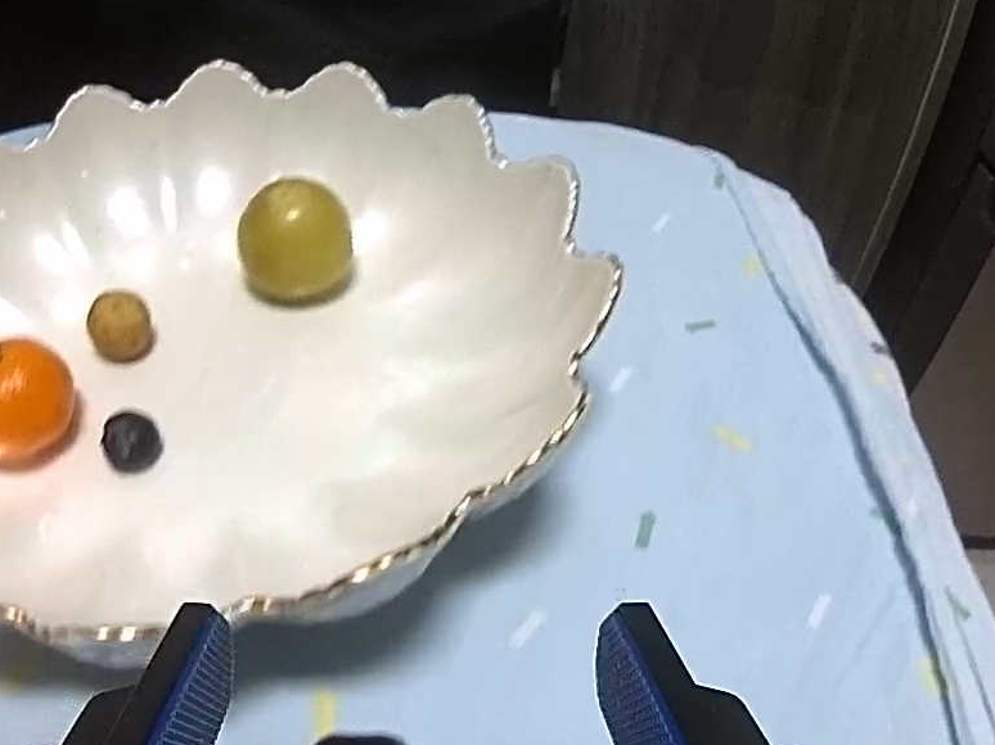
In image terms, the vertical direction the white scalloped bowl at (334, 438) must move to reach the yellow-green fruit at (291, 229) is up.
In order to be centred horizontally, the white scalloped bowl at (334, 438) would have to be shifted to the right.
